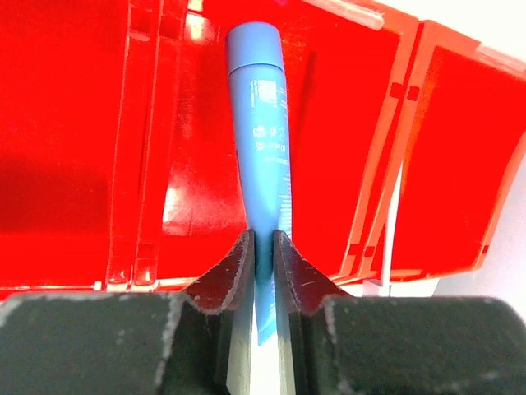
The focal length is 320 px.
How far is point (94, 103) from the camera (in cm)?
18.0
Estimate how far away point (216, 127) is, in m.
0.205
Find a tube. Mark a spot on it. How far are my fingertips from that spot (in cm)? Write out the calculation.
Where the fingertips would meet: at (264, 236), depth ≈ 14.9 cm
Tube: at (256, 72), depth ≈ 15.0 cm
Ahead = object depth − fingertip depth = 15.0 − 14.9 = 0.1 cm
Right of the fingertips ≈ -0.3 cm
Down from the fingertips ≈ -7.6 cm
Distance = √(ahead² + right² + down²) = √(0.1² + (-0.3)² + (-7.6)²) = 7.6 cm
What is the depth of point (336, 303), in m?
0.034
